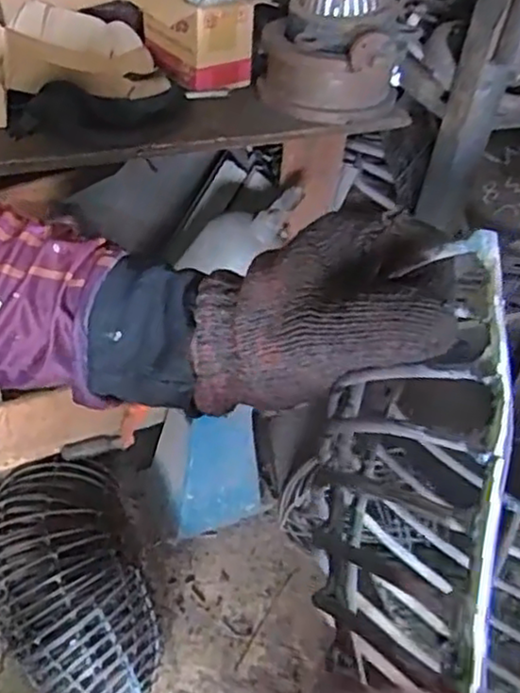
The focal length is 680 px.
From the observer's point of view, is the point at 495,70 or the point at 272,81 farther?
the point at 272,81

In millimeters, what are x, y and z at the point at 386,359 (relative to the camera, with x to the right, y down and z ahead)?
(42, 3, 245)

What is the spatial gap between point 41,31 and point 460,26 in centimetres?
70.8

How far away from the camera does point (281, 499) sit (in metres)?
1.400

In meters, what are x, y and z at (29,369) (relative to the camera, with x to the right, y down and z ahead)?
(-0.114, 0.011, 0.324)

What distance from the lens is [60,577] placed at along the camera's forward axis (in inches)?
44.37

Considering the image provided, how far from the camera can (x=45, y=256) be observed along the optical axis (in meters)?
0.309

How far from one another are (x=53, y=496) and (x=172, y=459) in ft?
0.804

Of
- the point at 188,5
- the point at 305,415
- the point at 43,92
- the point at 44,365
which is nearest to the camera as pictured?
the point at 44,365

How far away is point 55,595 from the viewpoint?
43.95 inches

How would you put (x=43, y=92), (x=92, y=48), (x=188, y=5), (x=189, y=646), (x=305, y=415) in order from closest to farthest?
(x=43, y=92) < (x=188, y=5) < (x=92, y=48) < (x=189, y=646) < (x=305, y=415)

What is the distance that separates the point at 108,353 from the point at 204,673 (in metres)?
1.060

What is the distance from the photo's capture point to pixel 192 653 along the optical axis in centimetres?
123.3

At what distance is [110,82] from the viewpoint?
0.941m

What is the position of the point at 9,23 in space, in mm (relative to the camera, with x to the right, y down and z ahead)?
(-444, -575, 1084)

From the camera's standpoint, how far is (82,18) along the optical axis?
1109 mm

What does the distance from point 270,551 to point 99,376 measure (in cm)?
113.9

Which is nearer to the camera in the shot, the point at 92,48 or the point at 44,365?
the point at 44,365

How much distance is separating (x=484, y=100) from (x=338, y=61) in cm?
22.8

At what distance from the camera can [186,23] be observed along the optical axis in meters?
1.019

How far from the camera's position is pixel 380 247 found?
0.900ft

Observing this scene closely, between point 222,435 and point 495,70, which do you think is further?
point 222,435

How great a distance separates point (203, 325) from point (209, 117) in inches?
31.69
